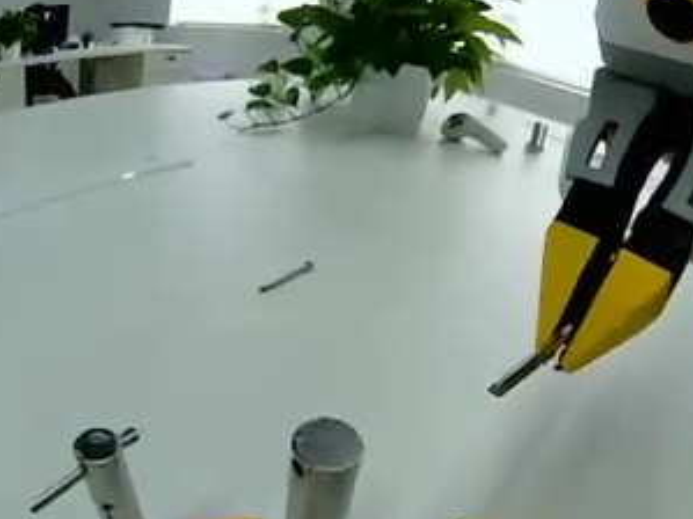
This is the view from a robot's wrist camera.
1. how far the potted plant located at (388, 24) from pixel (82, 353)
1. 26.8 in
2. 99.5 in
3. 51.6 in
1.
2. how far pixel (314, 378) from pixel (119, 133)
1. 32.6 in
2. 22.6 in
2.
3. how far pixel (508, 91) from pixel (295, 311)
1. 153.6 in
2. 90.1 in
2.
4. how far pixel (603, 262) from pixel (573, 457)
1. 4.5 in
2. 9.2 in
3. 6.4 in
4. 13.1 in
1.
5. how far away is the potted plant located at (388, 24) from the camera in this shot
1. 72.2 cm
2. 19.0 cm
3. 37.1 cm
1.
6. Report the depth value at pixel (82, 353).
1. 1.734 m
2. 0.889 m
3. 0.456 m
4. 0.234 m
4.
